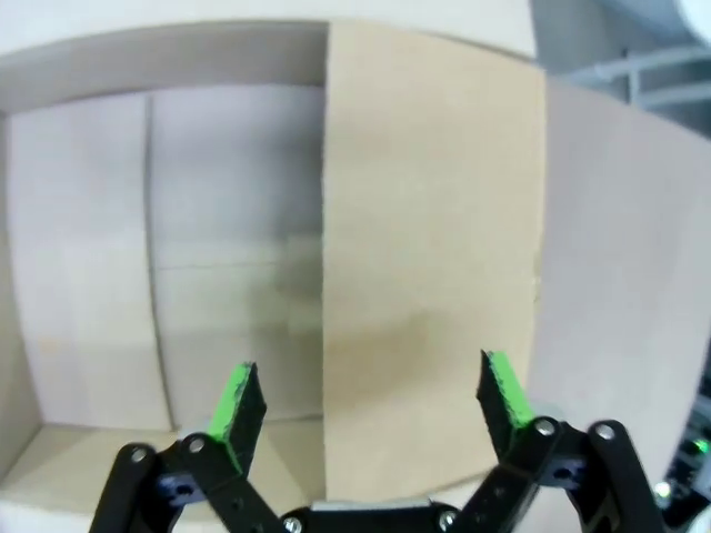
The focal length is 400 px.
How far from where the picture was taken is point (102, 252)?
0.245 m

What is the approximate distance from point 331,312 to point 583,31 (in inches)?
64.27

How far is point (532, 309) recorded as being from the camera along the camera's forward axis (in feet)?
0.672

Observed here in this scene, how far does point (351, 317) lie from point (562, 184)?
0.261 meters

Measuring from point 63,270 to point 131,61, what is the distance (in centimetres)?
16.0

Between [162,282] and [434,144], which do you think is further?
[162,282]

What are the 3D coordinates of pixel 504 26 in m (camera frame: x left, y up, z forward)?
(-0.076, 0.127, 0.169)

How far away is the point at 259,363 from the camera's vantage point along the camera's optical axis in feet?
0.939

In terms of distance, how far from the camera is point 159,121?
0.240 meters

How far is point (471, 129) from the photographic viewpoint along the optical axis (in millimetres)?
171

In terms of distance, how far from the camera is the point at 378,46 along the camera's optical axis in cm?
14.8

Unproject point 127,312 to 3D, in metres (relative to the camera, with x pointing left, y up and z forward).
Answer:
(0.164, -0.027, 0.256)

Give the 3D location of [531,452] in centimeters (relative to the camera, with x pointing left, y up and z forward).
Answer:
(-4.4, -4.5, 8.8)

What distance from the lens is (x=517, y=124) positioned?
180 mm

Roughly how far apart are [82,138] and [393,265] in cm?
23.5

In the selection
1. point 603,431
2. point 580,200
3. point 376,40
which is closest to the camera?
point 603,431

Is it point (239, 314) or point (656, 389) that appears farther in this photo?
point (656, 389)

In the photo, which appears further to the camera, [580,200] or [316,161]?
[580,200]

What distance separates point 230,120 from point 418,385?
206mm

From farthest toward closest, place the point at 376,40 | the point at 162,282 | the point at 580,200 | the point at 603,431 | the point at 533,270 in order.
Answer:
the point at 580,200, the point at 162,282, the point at 533,270, the point at 376,40, the point at 603,431

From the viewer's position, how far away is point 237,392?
0.124m

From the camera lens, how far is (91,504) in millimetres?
183

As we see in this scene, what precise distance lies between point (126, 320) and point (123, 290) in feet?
0.072
